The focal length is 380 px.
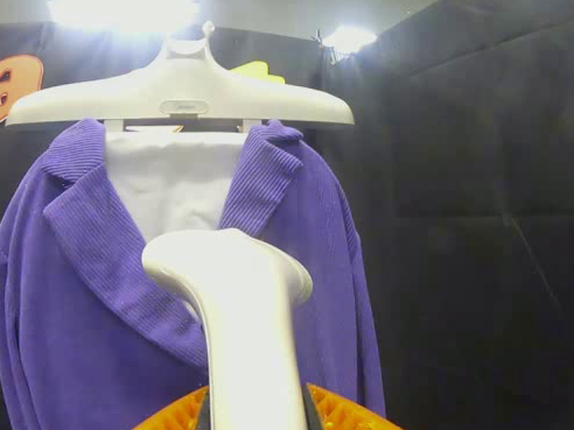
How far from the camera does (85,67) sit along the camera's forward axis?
86.3cm

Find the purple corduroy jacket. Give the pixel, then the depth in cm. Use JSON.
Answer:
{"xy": [89, 314], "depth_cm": 28.8}

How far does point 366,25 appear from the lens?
115.52 inches

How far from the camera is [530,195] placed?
0.576 metres

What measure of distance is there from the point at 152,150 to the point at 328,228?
188 millimetres

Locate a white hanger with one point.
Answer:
[182,93]

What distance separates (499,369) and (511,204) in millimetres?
354

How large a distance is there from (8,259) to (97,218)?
102mm

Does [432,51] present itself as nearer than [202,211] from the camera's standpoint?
No

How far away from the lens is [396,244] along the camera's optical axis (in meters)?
0.873

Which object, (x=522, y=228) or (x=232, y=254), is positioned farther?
(x=522, y=228)

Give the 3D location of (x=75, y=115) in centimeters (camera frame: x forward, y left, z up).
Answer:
(33.6, 21.4, 11.8)

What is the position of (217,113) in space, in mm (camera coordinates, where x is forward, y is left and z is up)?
(374, 70, 120)

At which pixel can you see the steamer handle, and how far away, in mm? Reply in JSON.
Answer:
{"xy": [252, 394], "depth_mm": 104}

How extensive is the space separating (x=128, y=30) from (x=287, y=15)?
227.0cm

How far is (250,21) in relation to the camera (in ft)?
9.185

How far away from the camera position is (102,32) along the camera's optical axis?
0.894 m

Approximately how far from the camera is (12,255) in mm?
274

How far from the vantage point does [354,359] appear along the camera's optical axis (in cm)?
36.2

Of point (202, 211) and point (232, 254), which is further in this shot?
point (202, 211)
